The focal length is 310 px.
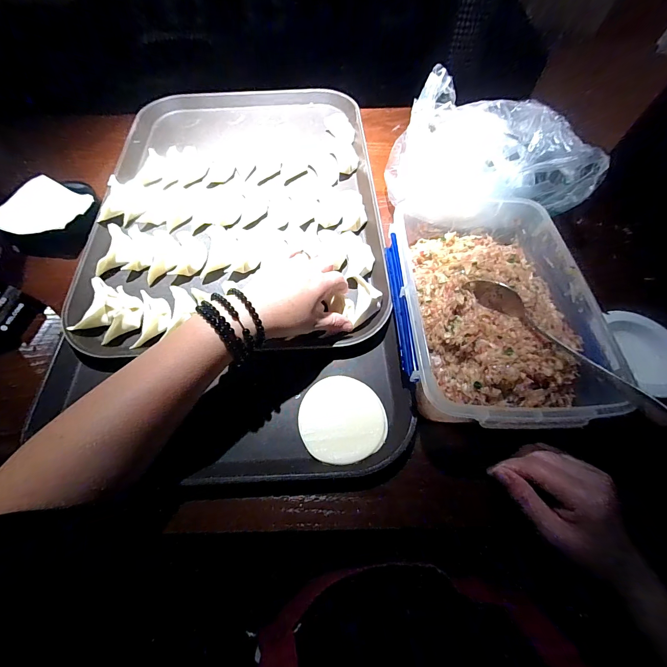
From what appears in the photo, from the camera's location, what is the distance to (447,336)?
0.317 metres

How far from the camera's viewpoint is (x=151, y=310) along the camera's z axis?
35.2 centimetres

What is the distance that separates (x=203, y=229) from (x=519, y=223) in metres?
0.401

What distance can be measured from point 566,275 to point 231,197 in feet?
1.386

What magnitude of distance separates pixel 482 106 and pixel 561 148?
0.149 m

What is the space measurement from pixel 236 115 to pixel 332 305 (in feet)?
1.438

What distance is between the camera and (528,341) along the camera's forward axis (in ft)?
0.998

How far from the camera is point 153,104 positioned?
52.4 cm

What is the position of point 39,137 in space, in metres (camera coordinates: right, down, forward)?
(-0.451, -0.299, 0.451)

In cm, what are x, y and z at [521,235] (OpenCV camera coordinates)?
(22.7, -11.9, 38.8)

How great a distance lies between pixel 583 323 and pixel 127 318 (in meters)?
0.470

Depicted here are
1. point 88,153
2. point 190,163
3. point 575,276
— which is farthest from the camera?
point 88,153

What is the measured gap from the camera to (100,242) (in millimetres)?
391

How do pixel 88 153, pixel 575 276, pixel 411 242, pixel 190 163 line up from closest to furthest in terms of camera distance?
pixel 575 276 < pixel 411 242 < pixel 190 163 < pixel 88 153

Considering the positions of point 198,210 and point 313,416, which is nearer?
point 313,416

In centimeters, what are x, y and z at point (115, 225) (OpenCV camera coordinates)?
(-29.2, -14.4, 40.2)

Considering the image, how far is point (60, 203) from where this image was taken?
17.09 inches

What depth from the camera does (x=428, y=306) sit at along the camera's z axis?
0.329 meters

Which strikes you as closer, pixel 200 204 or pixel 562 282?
pixel 562 282

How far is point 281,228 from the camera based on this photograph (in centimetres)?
41.0

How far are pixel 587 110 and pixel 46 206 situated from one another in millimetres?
768

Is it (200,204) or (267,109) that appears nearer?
(200,204)

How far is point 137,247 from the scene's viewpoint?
1.282ft
